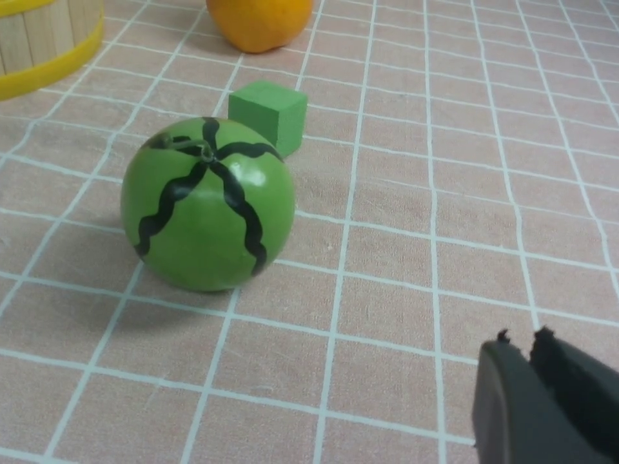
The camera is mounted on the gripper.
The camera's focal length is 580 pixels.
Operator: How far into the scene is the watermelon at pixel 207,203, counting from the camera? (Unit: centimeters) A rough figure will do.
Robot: ~22 cm.
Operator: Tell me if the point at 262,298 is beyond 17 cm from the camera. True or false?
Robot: True.
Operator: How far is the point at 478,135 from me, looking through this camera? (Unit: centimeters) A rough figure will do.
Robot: ~41 cm.
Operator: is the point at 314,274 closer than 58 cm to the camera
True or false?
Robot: True.
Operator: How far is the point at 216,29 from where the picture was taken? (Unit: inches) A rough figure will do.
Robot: ~19 in.
